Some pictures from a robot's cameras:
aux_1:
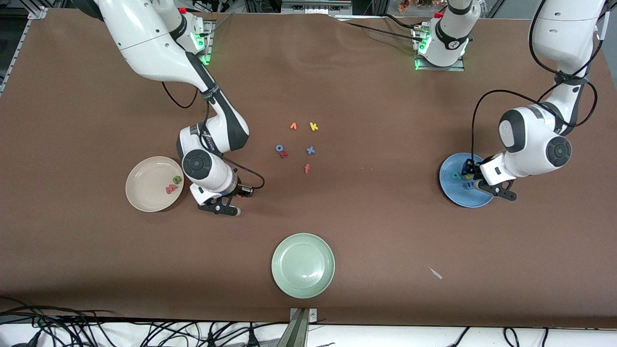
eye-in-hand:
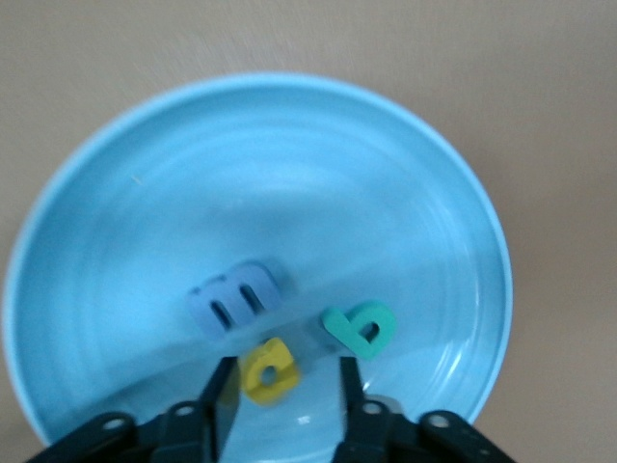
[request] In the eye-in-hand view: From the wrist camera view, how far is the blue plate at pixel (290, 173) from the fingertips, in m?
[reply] 0.088
